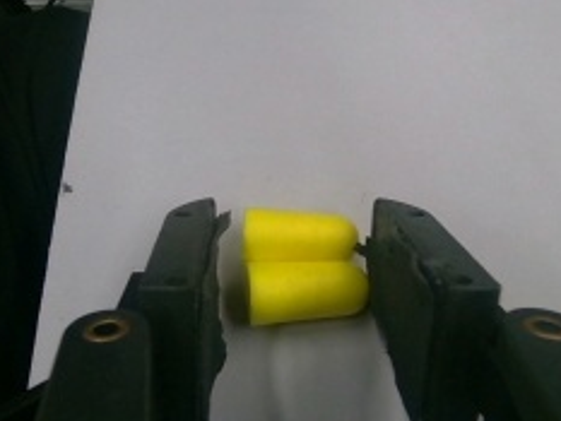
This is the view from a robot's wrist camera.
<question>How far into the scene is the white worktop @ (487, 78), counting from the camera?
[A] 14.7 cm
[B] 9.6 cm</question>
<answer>A</answer>
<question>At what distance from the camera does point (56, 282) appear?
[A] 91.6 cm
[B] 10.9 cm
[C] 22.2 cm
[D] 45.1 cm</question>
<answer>B</answer>
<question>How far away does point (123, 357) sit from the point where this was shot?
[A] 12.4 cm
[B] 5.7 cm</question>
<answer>B</answer>
